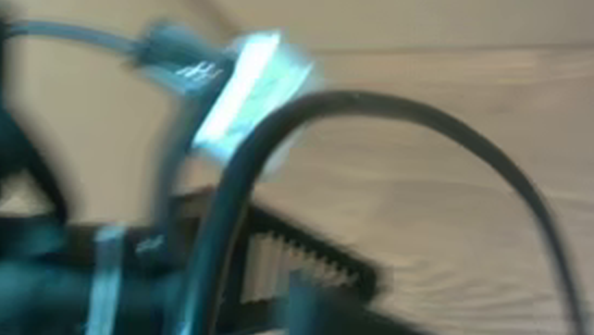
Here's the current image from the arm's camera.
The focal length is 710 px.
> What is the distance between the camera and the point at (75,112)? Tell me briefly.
About 95.7 cm from the camera.
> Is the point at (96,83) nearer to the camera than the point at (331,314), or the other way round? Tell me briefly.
The point at (331,314) is nearer the lens.
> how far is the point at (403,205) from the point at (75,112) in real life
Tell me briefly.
Somewhere around 47.3 cm.
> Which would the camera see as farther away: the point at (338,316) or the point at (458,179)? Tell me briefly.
Farther: the point at (458,179)
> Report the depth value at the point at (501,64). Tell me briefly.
About 79.4 cm from the camera.
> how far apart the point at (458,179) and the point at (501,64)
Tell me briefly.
Estimated: 14.0 cm.
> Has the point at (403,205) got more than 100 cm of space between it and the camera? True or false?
False
